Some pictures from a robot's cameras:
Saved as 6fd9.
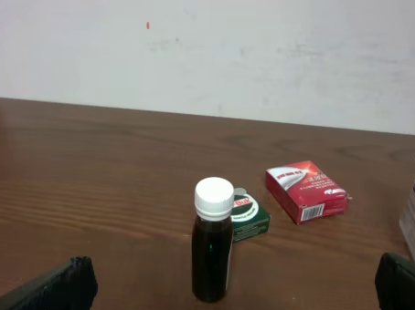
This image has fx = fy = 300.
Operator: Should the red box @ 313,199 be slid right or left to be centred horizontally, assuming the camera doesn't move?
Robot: left
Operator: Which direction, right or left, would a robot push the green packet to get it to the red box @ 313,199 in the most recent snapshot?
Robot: right
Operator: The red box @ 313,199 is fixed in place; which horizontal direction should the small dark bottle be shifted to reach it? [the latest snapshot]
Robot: right
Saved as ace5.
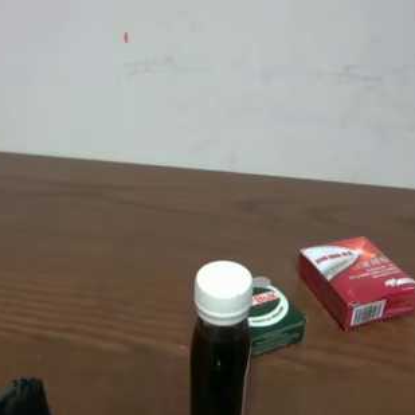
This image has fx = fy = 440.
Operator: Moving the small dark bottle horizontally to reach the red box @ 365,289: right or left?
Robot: right
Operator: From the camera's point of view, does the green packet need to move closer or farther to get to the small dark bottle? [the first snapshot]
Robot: closer
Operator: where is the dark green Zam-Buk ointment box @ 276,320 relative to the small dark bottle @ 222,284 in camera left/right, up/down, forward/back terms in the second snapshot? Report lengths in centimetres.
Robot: right: 3.4; down: 3.7; forward: 10.9
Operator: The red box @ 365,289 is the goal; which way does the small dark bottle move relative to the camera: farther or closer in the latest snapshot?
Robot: farther
